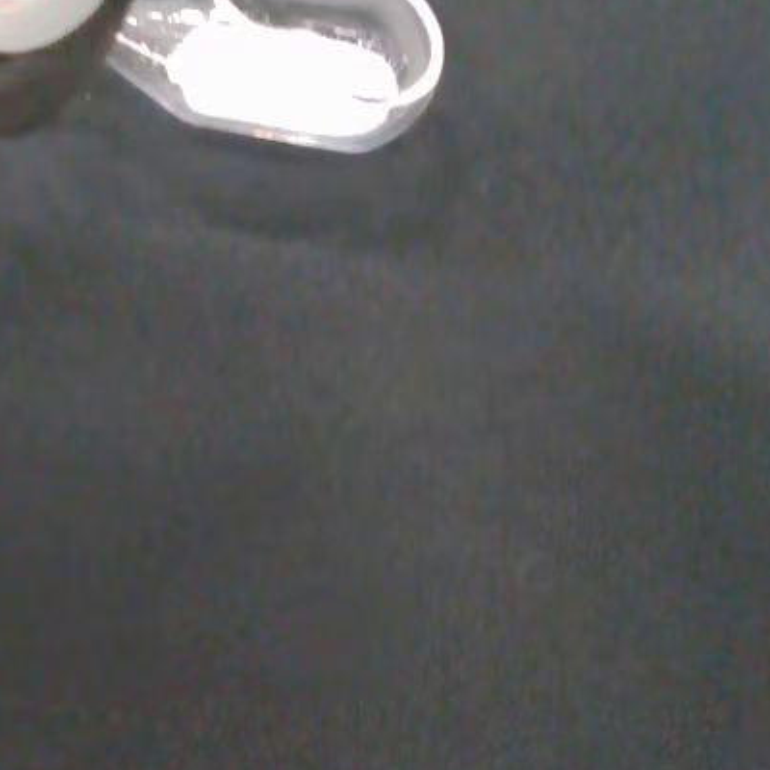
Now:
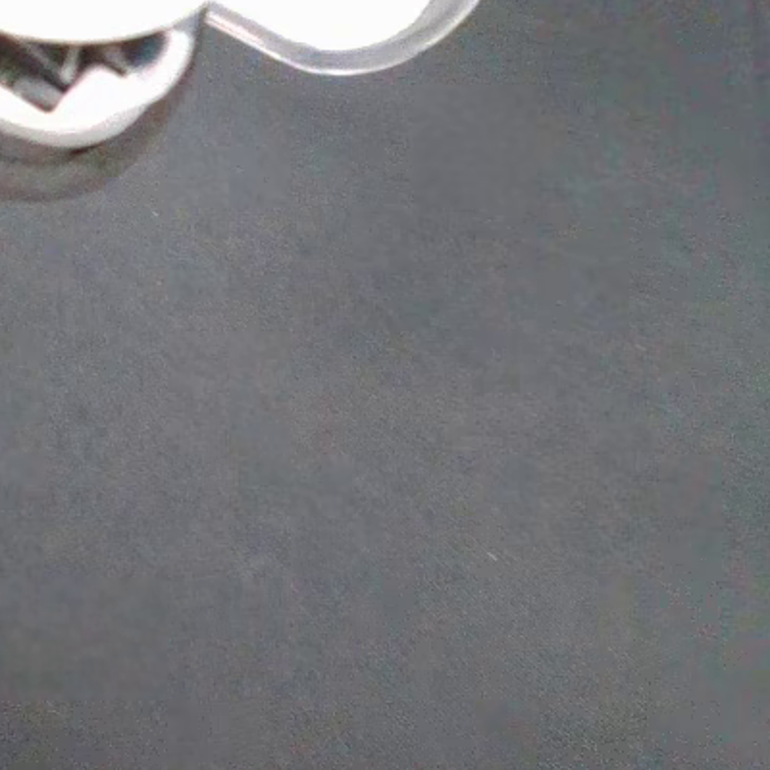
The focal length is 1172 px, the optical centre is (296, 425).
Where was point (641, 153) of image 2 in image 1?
out of view
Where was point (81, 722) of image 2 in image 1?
[338, 729]
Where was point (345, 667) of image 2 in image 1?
[642, 667]
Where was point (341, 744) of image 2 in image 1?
[641, 759]
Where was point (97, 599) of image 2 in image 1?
[349, 590]
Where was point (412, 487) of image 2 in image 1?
[717, 451]
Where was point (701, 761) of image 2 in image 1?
out of view
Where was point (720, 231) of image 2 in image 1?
out of view
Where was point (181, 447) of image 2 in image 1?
[437, 414]
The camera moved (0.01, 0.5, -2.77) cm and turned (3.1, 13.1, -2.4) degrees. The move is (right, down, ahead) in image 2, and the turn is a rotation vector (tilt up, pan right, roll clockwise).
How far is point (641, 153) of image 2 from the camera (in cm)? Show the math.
Same point in image 1: out of view, so can't triangulate
Depth by eye ≈ 30.5 cm
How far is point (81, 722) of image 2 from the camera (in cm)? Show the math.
Same point in image 1: (338, 729)
Lens distortion: small
Without the rotation = (338, 729) rotated by (-3.1, -13.1, 2.4) degrees = (51, 800)
Parallax in y = 800 - 722 = 78 px
Pixels from centre = 800 - 425 = 375 px
Depth = (focal length · move down - pixels from centre · move ahead) / parallax = (1172 · 0.5 - 375 · (-2.77)) / 78 = (586 - (-1038.75)) / 78 = 1624.75 / 78 = 20.8 cm
